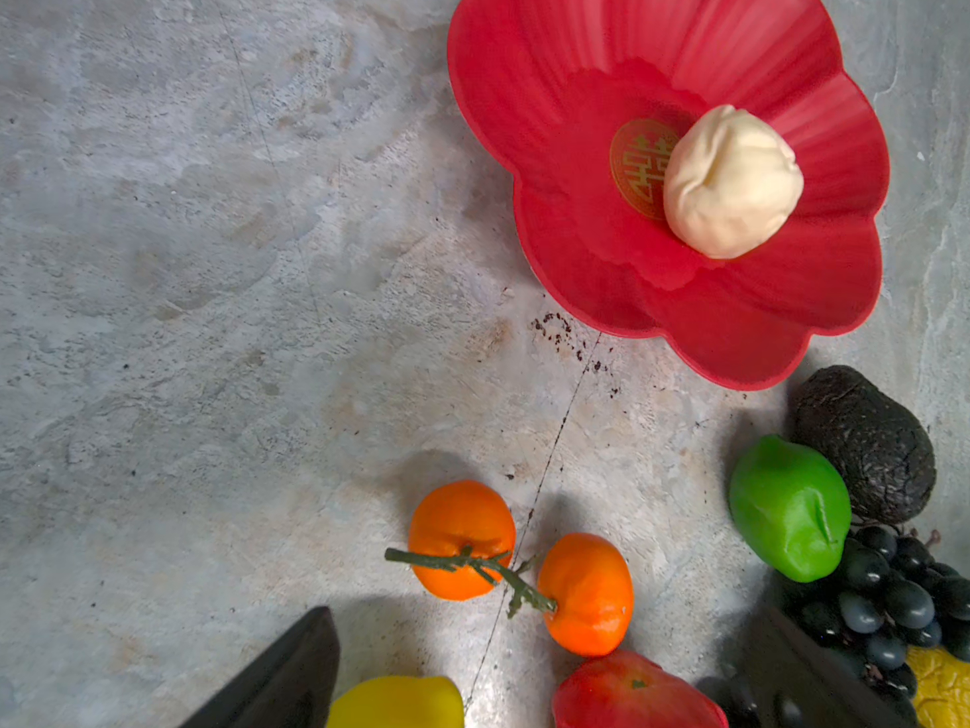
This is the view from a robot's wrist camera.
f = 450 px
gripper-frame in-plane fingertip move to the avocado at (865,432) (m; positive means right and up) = (0.17, -0.04)
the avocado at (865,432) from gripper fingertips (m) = 0.22
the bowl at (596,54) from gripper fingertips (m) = 0.28
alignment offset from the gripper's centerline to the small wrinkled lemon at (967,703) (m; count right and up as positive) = (0.22, -0.15)
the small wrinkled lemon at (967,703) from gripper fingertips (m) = 0.28
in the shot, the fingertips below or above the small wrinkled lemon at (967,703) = above
